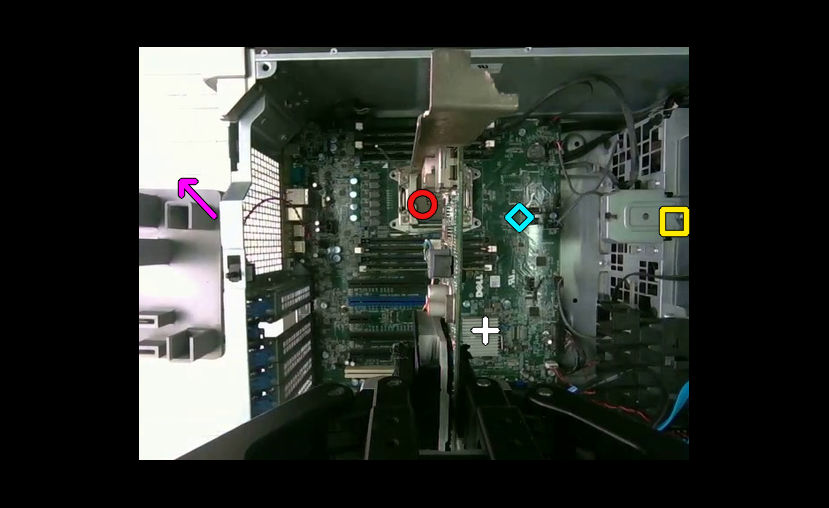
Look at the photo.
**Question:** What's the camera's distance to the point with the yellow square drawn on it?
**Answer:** 31.6 centimeters

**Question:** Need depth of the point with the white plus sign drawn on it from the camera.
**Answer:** 39.5 centimeters

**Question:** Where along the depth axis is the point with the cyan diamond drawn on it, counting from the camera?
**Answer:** 39.6 centimeters

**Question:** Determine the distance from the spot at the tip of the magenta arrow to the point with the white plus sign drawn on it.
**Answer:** 40.3 centimeters

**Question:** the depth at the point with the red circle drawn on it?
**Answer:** 39.2 centimeters

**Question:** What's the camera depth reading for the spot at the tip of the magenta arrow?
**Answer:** 41.7 centimeters

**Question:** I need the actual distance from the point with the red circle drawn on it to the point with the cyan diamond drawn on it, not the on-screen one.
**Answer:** 11.2 centimeters

